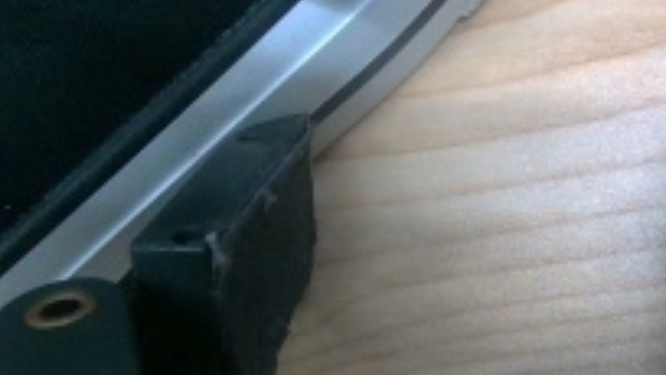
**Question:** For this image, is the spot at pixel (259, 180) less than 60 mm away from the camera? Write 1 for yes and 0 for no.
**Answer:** 0

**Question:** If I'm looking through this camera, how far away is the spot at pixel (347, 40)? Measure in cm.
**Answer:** 10.1 cm

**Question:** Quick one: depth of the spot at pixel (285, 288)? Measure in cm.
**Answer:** 8.2 cm

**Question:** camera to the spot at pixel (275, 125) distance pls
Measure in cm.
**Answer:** 9.5 cm

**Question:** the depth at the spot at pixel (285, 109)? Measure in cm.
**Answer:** 10.2 cm

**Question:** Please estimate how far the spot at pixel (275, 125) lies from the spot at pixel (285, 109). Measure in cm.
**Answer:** 0.8 cm

